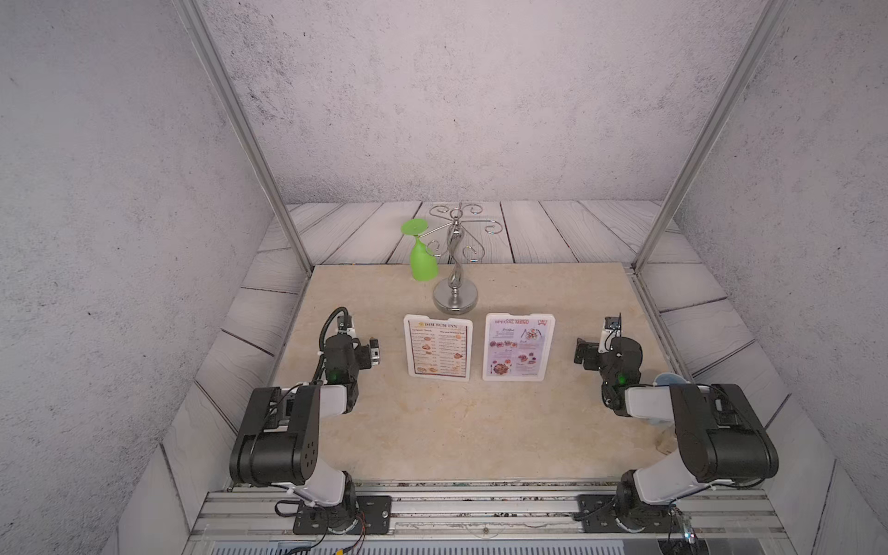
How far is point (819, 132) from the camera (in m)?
0.647
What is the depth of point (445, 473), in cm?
80.9
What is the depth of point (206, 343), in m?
0.761
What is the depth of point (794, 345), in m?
0.702
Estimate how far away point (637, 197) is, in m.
1.070
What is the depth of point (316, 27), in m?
0.747
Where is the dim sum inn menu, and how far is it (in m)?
(437, 348), 0.885 m
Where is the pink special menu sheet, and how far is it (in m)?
(517, 347), 0.889 m
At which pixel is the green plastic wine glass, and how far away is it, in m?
(423, 267), 1.019 m
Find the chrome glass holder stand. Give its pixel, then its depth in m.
(457, 295), 1.143 m
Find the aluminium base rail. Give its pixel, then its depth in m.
(709, 522), 0.747 m
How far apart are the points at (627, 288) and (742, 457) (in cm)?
79.3
